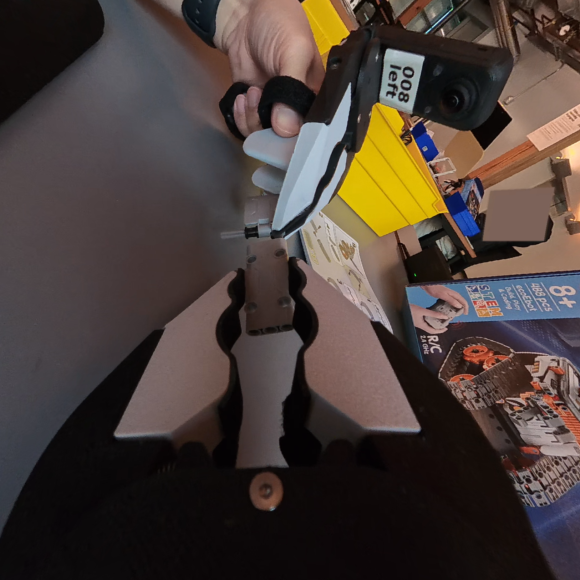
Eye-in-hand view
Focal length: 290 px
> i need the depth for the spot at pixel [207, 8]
199 millimetres.
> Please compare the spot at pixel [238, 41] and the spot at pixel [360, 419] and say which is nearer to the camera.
The spot at pixel [360, 419].
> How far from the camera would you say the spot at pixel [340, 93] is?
167 millimetres.
